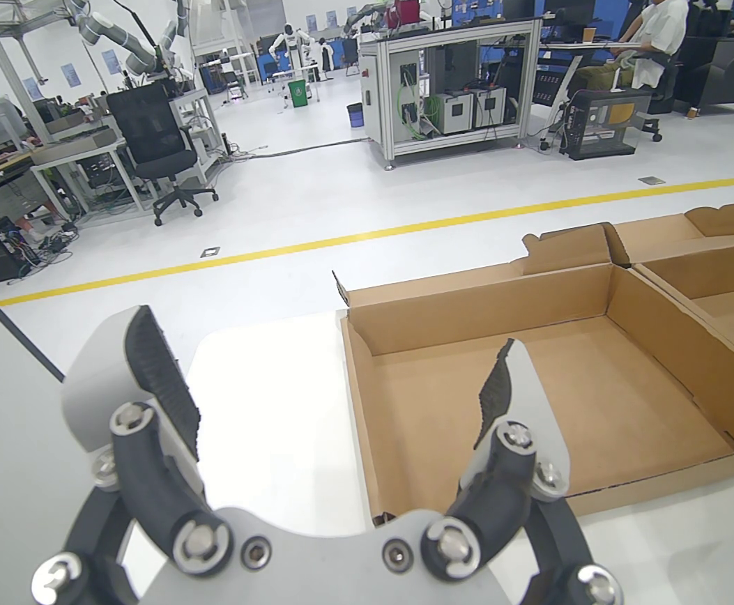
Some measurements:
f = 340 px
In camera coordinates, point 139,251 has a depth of 2.46 m.
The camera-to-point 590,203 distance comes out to 2.23 m.
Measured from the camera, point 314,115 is 4.94 m away.
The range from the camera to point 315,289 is 1.81 m.
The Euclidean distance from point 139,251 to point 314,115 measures 3.56 m.
